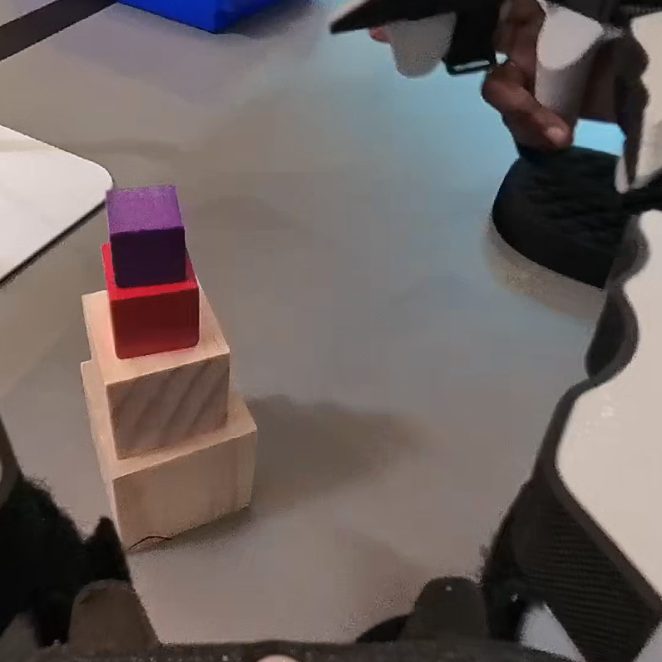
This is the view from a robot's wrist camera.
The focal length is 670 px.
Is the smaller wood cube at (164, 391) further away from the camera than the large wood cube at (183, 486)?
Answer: No.
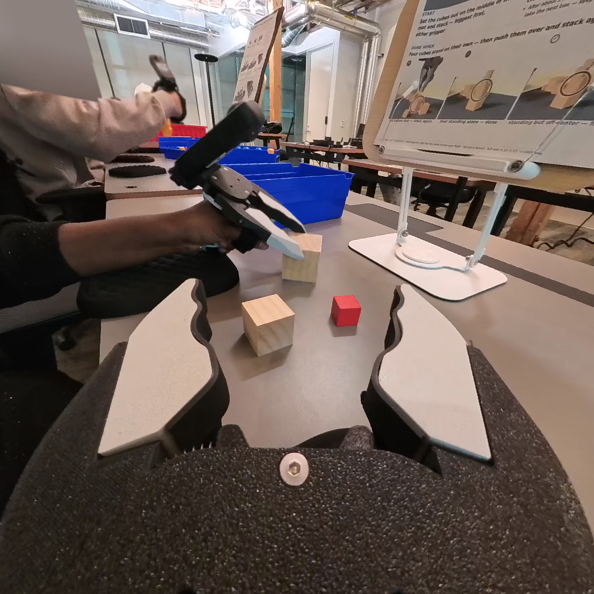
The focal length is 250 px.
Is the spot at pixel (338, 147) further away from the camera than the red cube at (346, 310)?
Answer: Yes.
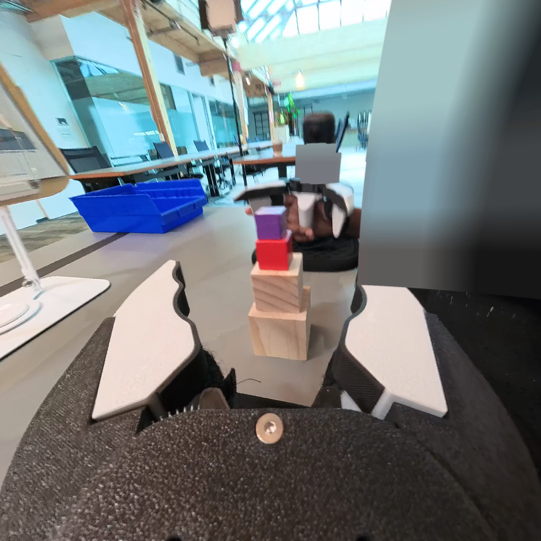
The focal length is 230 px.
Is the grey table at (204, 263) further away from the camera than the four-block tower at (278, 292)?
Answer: Yes.
